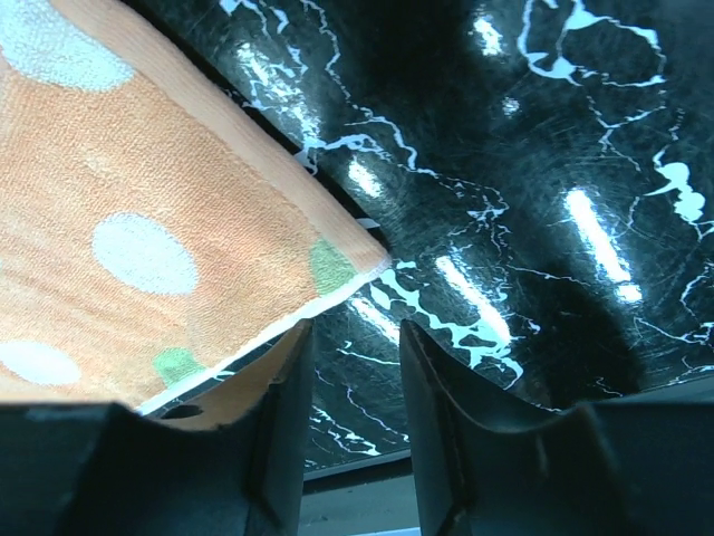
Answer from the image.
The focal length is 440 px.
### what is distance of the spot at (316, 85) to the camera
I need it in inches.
approximately 4.9 inches

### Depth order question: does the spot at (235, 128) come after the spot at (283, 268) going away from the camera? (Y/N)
N

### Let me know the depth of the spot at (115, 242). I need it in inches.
approximately 6.9 inches

